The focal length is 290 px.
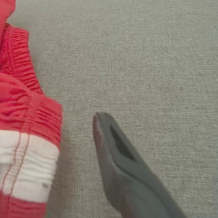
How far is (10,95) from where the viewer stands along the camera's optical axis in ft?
0.451

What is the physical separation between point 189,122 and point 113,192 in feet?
0.414

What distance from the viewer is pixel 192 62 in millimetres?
251

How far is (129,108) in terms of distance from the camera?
0.213 m

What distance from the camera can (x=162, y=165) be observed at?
182mm

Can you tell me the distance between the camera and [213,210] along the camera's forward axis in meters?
0.165

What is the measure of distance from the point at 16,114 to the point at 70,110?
8.2 centimetres

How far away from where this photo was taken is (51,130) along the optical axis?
5.26 inches

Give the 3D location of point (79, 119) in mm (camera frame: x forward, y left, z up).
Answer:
(205, 21, -7)

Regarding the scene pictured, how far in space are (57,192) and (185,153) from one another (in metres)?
0.080

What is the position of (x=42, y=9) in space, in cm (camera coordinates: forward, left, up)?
(34.7, 7.9, 12.0)

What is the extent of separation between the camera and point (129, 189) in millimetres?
82

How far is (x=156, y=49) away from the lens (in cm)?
26.7

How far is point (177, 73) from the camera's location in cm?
24.1

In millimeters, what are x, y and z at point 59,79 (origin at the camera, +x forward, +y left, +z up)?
(236, 40, 24)

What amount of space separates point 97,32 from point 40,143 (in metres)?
0.190

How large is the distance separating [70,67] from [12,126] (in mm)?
129

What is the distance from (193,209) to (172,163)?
0.029 m
